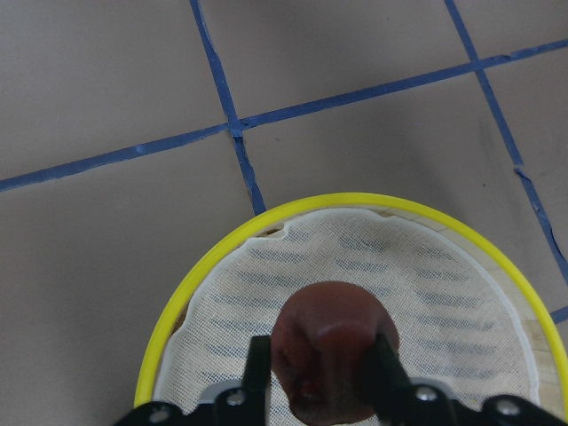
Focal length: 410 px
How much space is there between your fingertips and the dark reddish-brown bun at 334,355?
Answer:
About 1.8 centimetres.
